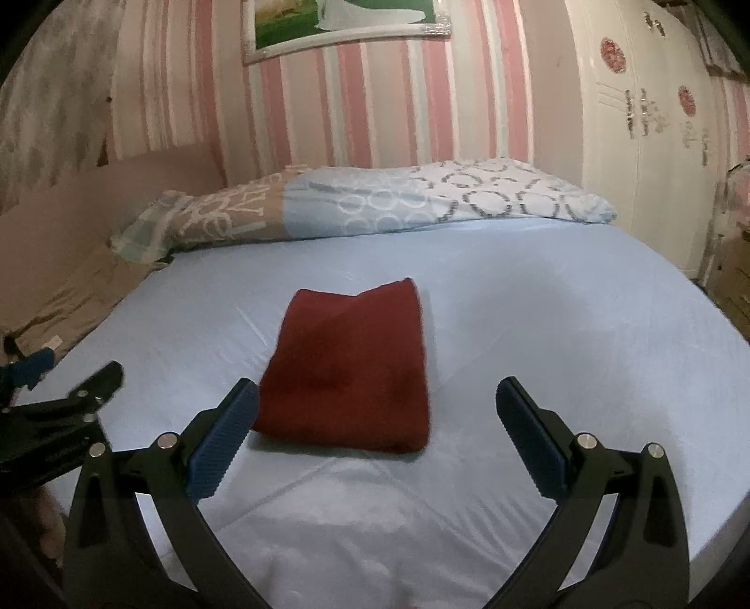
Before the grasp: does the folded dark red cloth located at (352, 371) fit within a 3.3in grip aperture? nope
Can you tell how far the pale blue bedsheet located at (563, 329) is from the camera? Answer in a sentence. The pale blue bedsheet located at (563, 329) sits 43cm from the camera.
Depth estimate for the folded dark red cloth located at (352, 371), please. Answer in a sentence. Measured from the camera, the folded dark red cloth located at (352, 371) is 33cm away.
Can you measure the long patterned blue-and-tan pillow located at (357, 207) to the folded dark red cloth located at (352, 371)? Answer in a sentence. The Euclidean distance from the long patterned blue-and-tan pillow located at (357, 207) to the folded dark red cloth located at (352, 371) measures 68cm.
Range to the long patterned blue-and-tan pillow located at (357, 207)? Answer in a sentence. Along the camera's viewing axis, the long patterned blue-and-tan pillow located at (357, 207) is 89cm out.
